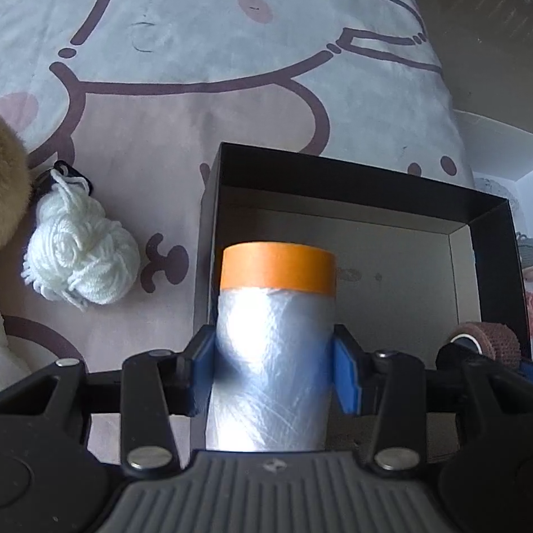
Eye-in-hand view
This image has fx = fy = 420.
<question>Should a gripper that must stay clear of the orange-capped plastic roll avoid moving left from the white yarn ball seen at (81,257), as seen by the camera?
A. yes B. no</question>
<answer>B</answer>
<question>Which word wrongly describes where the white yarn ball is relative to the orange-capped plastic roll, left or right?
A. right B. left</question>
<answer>A</answer>
